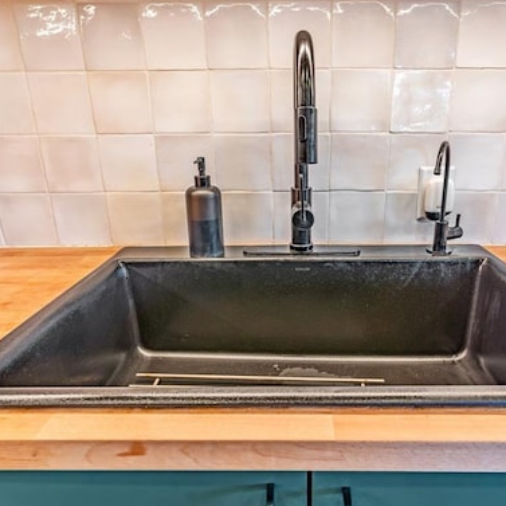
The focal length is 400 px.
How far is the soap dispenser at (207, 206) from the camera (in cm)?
80.0
